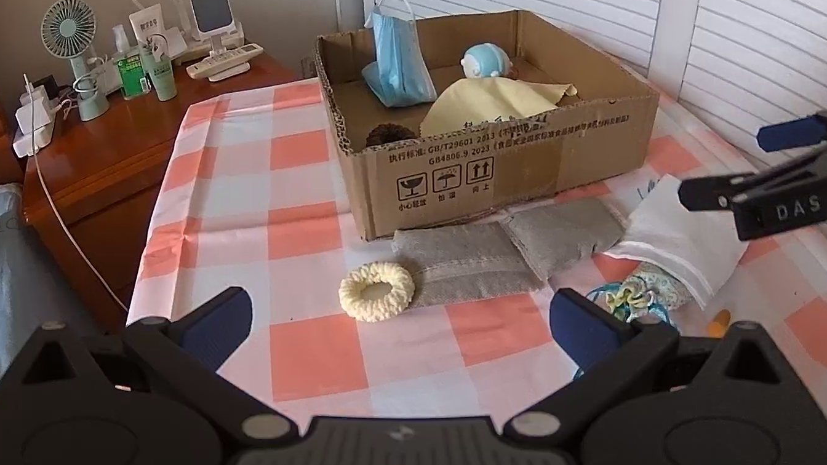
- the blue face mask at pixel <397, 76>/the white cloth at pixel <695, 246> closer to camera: The white cloth.
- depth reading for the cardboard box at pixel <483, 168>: 30.8 cm.
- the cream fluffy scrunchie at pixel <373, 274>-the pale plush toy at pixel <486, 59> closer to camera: The cream fluffy scrunchie.
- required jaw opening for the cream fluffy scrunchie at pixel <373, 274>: 4.6 cm.
